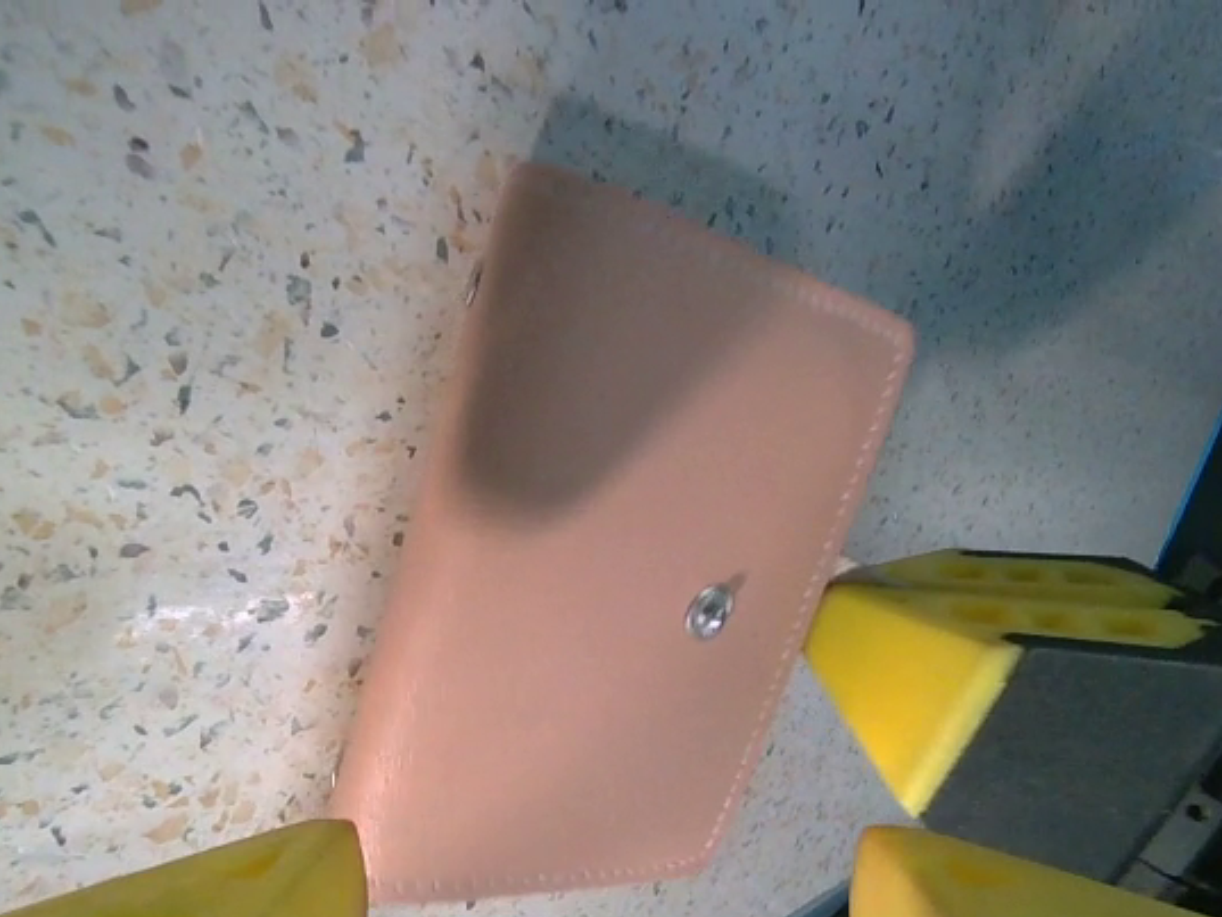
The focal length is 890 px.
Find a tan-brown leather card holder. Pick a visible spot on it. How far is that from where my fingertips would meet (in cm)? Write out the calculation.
Where the fingertips would meet: at (605, 870), depth ≈ 9.3 cm
Tan-brown leather card holder: at (667, 410), depth ≈ 12.6 cm
Forward = object depth - fingertip depth = 12.6 - 9.3 = 3.3 cm
Right of the fingertips ≈ 0.9 cm
Down from the fingertips ≈ -5.3 cm
Total distance = sqrt(forward^2 + right^2 + down^2) = sqrt(3.3^2 + 0.9^2 + (-5.3)^2) = 6.3 cm
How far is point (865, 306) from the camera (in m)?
0.148
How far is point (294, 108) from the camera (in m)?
0.096
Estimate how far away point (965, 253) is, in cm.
22.0
